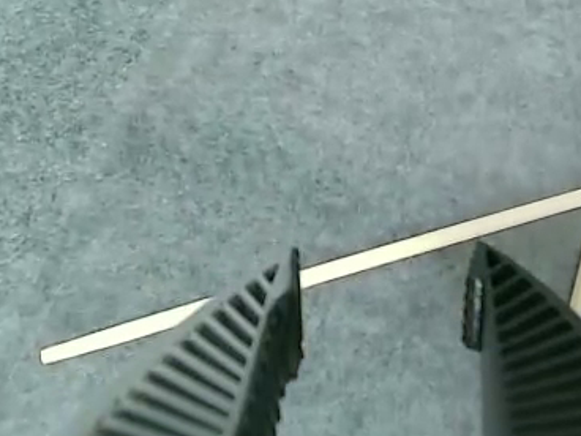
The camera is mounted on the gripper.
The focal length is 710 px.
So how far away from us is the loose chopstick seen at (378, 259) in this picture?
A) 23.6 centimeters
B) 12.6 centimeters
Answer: A)
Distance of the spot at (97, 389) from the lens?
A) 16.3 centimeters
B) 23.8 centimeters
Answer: B)
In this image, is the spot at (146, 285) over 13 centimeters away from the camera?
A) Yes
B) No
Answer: A)
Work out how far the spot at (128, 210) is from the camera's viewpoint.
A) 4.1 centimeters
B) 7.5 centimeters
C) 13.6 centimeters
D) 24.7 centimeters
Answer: D)
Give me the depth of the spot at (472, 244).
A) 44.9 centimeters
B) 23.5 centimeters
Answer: B)
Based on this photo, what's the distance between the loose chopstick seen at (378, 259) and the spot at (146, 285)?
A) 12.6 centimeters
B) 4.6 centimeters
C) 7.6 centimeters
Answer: C)
